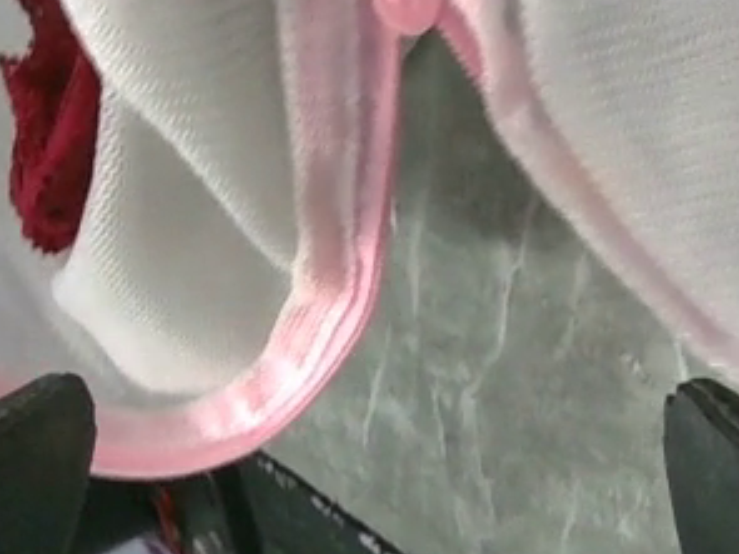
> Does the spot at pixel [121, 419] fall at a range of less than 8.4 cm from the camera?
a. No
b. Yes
a. No
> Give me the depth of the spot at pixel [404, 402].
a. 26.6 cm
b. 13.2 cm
a. 26.6 cm
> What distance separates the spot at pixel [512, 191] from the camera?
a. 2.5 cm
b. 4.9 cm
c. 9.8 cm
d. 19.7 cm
d. 19.7 cm
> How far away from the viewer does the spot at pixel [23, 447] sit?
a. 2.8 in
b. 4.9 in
b. 4.9 in
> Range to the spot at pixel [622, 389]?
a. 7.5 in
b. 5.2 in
a. 7.5 in
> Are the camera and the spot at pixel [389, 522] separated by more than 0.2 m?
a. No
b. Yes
b. Yes
